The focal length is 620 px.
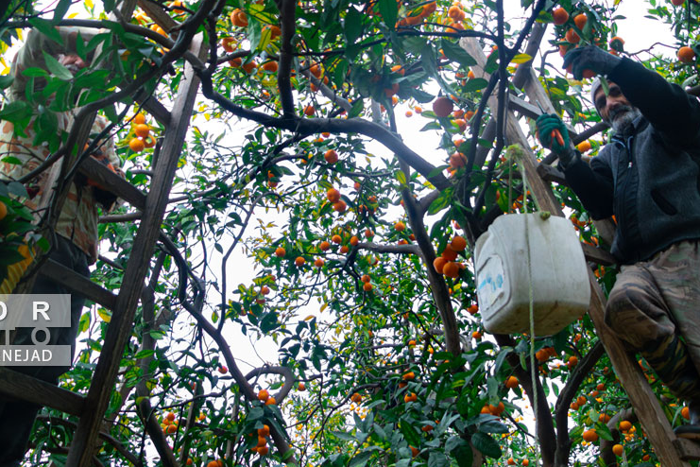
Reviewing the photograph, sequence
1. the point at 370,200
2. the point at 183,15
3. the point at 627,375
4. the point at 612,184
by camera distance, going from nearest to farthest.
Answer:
the point at 627,375 < the point at 612,184 < the point at 183,15 < the point at 370,200

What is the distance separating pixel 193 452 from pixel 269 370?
0.65 metres

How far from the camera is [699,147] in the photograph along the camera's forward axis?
2011 mm

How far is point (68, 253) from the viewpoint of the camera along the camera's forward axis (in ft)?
6.47

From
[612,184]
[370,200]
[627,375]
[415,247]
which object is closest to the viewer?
[627,375]

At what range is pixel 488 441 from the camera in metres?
2.00

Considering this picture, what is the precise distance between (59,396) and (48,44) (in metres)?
1.07

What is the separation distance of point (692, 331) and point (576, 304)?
571mm

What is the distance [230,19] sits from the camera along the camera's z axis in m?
2.71

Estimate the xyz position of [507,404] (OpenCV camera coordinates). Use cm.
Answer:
(68, 73, 264)

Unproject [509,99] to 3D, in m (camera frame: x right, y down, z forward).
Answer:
(0.52, -0.43, 2.00)

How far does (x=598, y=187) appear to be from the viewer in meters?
2.13

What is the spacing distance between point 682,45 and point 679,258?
1.16 meters

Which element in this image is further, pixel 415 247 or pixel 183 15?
pixel 415 247

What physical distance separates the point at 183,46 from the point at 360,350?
114 inches

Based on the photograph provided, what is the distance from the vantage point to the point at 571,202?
268cm

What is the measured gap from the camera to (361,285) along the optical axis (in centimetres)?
388

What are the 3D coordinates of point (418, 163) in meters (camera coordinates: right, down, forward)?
(0.26, -0.26, 2.29)

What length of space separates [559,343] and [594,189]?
547 millimetres

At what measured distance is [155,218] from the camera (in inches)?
83.7

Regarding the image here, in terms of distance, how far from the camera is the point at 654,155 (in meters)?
2.01

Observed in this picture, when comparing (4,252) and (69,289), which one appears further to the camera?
(69,289)

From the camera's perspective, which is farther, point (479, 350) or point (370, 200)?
point (370, 200)
